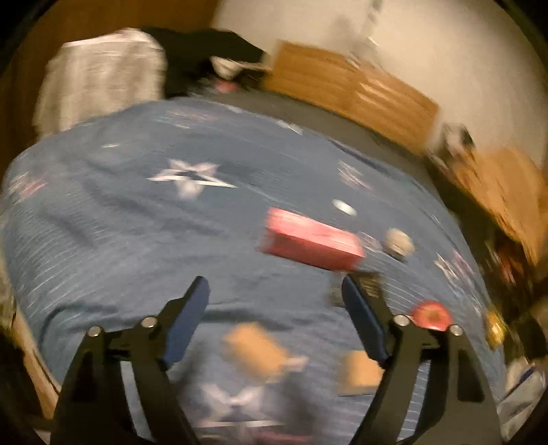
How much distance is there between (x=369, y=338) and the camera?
0.239 feet

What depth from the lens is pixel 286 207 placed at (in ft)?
1.23

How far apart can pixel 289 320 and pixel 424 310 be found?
0.602 ft

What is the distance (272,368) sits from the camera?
5.64 inches

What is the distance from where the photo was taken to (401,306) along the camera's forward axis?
10.37 inches

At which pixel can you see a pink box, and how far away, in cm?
(310, 238), 27.0 cm

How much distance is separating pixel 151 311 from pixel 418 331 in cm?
21.0

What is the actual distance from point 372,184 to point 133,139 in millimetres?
698

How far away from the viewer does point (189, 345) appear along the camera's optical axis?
0.16 metres

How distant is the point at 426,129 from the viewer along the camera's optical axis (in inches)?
50.33

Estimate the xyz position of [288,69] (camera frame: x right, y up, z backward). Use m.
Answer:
(0.108, 1.376, -1.466)

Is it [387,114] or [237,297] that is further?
[387,114]

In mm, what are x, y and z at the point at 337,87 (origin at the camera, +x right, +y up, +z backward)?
(510, 1146, -1412)

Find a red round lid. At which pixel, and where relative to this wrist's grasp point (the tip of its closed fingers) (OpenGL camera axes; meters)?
(432,315), offset (0.204, -0.082, -0.070)

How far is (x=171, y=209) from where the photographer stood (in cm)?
28.3

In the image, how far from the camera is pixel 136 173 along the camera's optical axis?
325mm

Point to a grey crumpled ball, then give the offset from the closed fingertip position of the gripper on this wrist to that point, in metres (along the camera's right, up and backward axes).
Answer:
(399, 243), offset (0.234, 0.002, -0.219)

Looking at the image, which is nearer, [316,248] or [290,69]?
[316,248]

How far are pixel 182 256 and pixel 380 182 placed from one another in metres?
0.63

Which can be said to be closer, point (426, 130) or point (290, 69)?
point (426, 130)
